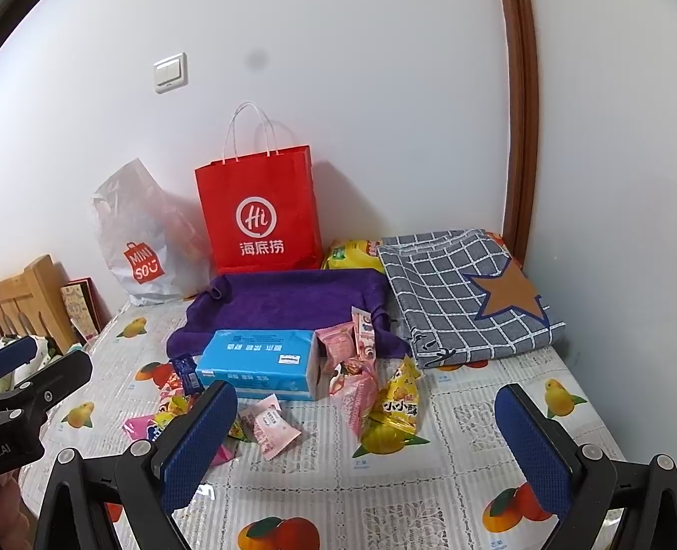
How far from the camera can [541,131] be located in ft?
1.700

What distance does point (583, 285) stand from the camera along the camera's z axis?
447 millimetres

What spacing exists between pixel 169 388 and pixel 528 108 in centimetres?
86.9

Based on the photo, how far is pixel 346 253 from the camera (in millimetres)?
647

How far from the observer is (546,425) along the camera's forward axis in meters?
0.069

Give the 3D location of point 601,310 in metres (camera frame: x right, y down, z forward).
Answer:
(0.461, 0.055, 0.394)

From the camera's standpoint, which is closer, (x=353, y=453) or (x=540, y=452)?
(x=540, y=452)

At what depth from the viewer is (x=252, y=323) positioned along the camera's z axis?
0.527 m

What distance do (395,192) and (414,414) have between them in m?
0.500

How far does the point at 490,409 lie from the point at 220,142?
723 millimetres

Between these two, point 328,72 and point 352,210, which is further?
point 352,210

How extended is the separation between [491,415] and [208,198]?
605 mm

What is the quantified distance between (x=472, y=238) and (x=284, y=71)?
0.540m

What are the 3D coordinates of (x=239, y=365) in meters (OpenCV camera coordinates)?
(-0.126, 0.112, 0.362)

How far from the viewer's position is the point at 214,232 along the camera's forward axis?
0.599 m

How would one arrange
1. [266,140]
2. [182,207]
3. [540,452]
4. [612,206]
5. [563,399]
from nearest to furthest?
[540,452] < [563,399] < [612,206] < [266,140] < [182,207]

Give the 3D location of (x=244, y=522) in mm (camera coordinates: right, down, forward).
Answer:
(-103, 246, 226)

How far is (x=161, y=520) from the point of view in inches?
1.59

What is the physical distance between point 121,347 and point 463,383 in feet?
2.025

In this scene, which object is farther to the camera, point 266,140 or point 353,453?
point 266,140

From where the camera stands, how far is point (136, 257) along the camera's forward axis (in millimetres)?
571

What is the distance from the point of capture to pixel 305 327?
0.507 metres

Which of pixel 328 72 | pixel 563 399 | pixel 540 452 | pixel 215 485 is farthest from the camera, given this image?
pixel 328 72
